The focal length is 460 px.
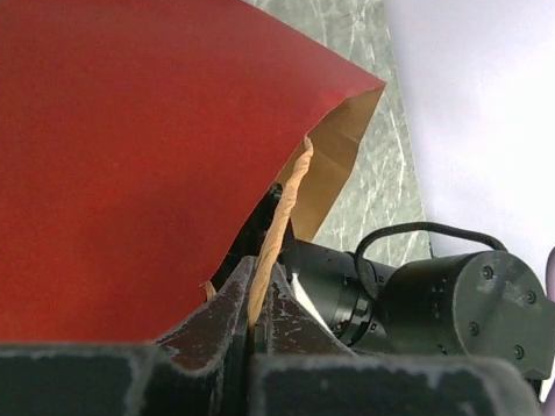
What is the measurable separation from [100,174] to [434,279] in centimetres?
16.0

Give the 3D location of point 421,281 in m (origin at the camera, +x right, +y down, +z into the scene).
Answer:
(0.072, 0.037, 0.225)

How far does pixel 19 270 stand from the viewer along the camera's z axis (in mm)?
183

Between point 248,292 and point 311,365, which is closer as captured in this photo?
point 311,365

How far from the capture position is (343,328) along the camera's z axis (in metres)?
0.256

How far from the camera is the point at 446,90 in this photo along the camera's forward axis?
0.767 m

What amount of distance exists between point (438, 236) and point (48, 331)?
0.809 m

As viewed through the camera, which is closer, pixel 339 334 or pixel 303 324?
pixel 303 324

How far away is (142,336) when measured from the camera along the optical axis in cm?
16.9

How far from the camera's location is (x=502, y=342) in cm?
20.1

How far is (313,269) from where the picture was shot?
25.0 centimetres

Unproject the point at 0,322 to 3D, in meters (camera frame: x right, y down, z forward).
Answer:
(-0.109, 0.045, 0.177)

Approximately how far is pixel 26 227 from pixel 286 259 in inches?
4.72

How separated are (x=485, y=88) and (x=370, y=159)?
21.8 cm

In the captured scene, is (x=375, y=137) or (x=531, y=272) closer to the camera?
(x=531, y=272)

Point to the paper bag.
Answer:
[107, 126]

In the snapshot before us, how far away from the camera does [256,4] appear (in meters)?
0.554

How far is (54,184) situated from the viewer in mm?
194
